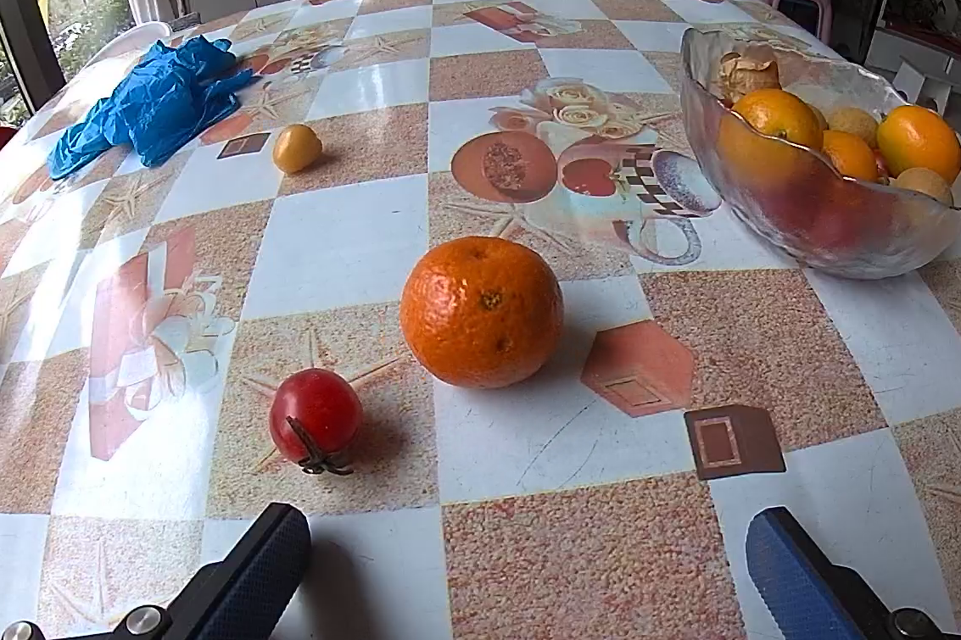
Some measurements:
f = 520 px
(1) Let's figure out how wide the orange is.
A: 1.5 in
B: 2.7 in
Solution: A
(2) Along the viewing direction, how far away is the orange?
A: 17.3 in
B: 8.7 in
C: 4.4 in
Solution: C
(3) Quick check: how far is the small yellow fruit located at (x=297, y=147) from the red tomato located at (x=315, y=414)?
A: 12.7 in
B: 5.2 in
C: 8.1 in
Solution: B
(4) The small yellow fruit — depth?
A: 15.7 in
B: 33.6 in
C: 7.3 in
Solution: C
